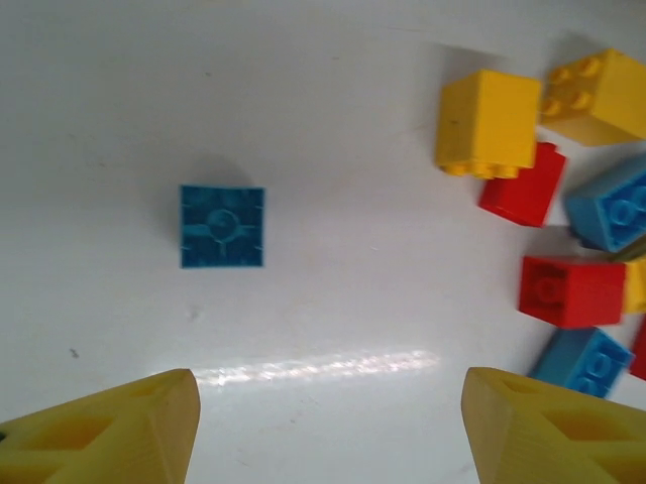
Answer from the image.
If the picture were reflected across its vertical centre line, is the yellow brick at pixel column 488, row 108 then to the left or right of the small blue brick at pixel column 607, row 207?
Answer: right
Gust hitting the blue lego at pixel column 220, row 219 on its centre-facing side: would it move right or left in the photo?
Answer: left
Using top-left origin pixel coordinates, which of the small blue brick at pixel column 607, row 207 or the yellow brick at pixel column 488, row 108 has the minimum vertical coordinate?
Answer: the yellow brick
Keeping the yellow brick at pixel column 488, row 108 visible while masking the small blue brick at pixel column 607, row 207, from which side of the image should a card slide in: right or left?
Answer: right
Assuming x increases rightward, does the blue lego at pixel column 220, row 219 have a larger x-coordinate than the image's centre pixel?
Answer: no
